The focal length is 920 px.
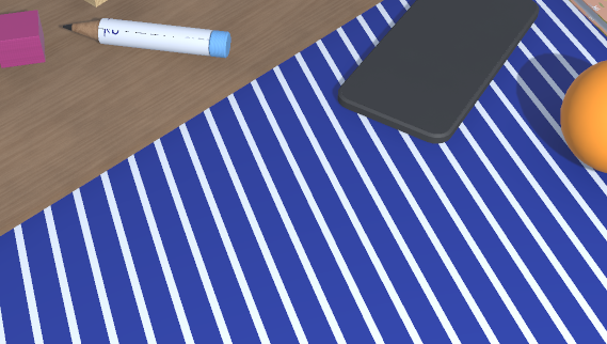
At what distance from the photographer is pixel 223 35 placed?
23.47 inches

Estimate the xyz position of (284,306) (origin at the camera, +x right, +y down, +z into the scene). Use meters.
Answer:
(-0.010, 0.070, 0.478)

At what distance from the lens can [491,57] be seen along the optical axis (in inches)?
23.91

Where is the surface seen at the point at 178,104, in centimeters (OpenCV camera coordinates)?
(-7.9, -4.3, 57.6)

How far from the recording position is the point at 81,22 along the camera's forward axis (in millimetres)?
611

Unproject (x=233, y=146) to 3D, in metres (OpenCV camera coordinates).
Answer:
(-0.043, -0.015, 0.558)

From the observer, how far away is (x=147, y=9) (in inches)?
25.31

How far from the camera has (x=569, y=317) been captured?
1.566ft

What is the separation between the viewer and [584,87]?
1.711 ft

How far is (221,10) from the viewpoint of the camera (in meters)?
0.643

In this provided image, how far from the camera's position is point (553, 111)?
0.584 meters

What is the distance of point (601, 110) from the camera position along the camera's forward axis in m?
0.509
